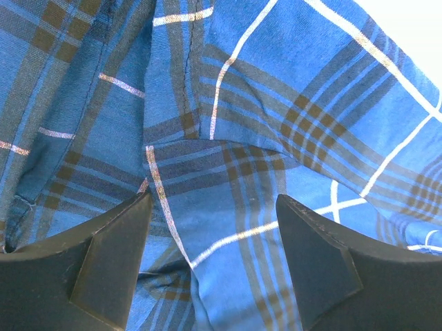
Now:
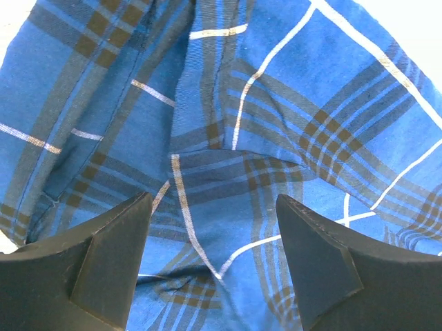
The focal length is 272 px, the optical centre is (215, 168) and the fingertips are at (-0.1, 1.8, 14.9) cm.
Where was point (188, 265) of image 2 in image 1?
[177, 260]
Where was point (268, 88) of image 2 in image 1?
[244, 74]
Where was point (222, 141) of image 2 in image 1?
[198, 130]
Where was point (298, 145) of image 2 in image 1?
[280, 133]
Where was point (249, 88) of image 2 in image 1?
[224, 75]
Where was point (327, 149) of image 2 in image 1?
[311, 135]
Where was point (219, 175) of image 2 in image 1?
[197, 165]
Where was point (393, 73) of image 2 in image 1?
[371, 52]
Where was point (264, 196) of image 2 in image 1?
[246, 185]
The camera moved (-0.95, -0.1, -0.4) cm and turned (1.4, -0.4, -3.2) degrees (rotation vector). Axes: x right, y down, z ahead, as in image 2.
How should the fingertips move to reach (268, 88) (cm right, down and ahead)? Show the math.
Same point in image 1: (244, 74)
Lens distortion: small
Corrected for the turn = (244, 74) rotated by (-1.4, 0.4, 3.2) degrees = (251, 83)
Shift in x = 251 - 268 = -17 px
Pixels from centre = 251 - 215 = 36 px
Depth = (focal length * move right - pixels from centre * move ahead) / shift = (272 * (-0.95) - 36 * (-0.4)) / (-17) = (-258.4 - (-14.4)) / (-17) = -244 / (-17) = 14.4 cm
Right of the camera = (x - centre x) * depth / focal length = (268 - 215) * 14.4 / 272 = 2.8 cm
Down from the camera = (y - centre y) * depth / focal length = (88 - 168) * 14.4 / 272 = -4.2 cm
Offset = (right, down, depth) - fingertips = (2.8, -4.2, 14.4) - (-0.1, 1.8, 14.9) = (2.9, -6.0, -0.5) cm
Would closing now pinch that exact spot? no
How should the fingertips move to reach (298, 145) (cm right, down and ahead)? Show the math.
Same point in image 1: (280, 133)
Lens distortion: small
Corrected for the turn = (280, 133) rotated by (-1.4, 0.4, 3.2) degrees = (283, 143)
Shift in x = 283 - 298 = -15 px
Pixels from centre = 283 - 215 = 68 px
Depth = (focal length * move right - pixels from centre * move ahead) / shift = (272 * (-0.95) - 68 * (-0.4)) / (-15) = (-258.4 - (-27.2)) / (-15) = -231.2 / (-15) = 15.4 cm
Right of the camera = (x - centre x) * depth / focal length = (298 - 215) * 15.4 / 272 = 4.7 cm
Down from the camera = (y - centre y) * depth / focal length = (145 - 168) * 15.4 / 272 = -1.3 cm
Offset = (right, down, depth) - fingertips = (4.7, -1.3, 15.4) - (-0.1, 1.8, 14.9) = (4.8, -3.1, 0.5) cm
Would closing now pinch that exact spot? no
